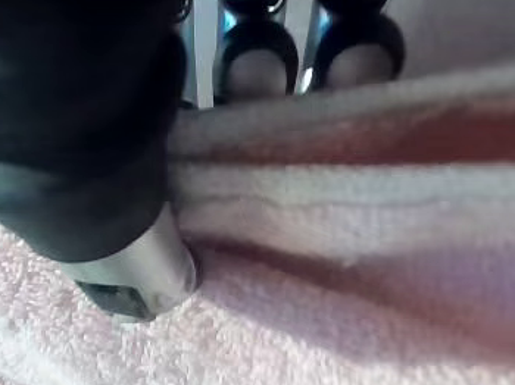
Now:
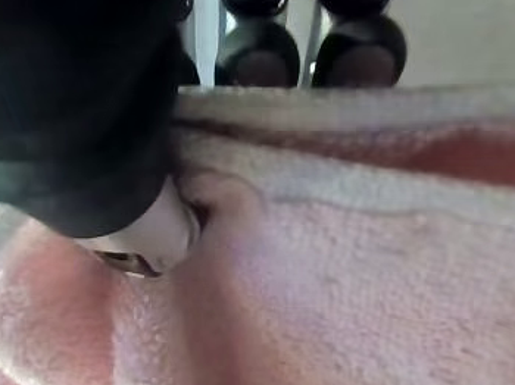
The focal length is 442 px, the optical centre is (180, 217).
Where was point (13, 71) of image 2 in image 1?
on the gripper
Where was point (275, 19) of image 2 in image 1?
on the gripper
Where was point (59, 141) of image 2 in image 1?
on the gripper
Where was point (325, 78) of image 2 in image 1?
on the gripper
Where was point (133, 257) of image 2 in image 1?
on the gripper
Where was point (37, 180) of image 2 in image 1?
on the gripper
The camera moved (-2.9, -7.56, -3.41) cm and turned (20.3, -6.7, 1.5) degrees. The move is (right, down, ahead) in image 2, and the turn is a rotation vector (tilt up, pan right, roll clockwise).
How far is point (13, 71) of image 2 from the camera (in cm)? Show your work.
Same point in image 1: it moves with the camera, so can't triangulate
Depth by eye ≈ 4.7 cm
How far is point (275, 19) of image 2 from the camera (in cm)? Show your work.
Same point in image 1: it moves with the camera, so can't triangulate
Depth by eye ≈ 11.9 cm
